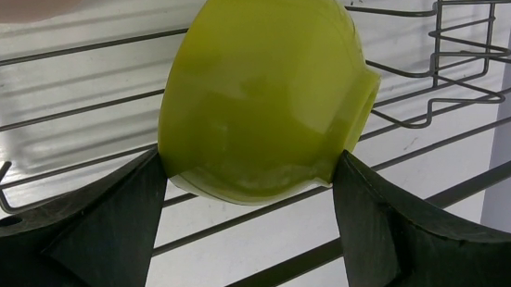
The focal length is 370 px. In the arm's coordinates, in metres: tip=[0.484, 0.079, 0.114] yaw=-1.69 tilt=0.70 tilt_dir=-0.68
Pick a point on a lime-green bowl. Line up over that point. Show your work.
Lime-green bowl: pixel (271, 90)
Where the gripper would land: (248, 157)
Error right in the picture ~ 0.000 m
Error up in the picture ~ 0.033 m
Picture right, in the arm's axes = (cos(yaw), sin(yaw)) = (cos(-1.69), sin(-1.69)) = (-0.119, -0.993)
Picture up, in the arm's axes = (-sin(yaw), cos(yaw)) = (0.993, -0.119)
Move = error right * picture right + error up * picture up = 0.000 * (-0.119, -0.993) + 0.033 * (0.993, -0.119) = (0.033, -0.004) m
New position = tip + move = (0.484, 0.079) + (0.033, -0.004) = (0.517, 0.075) m
Length of the move = sqrt(0.033**2 + (-0.004)**2) = 0.033 m
Lined up before the move (within 0.02 m)? 0.033 >= 0.02, so no
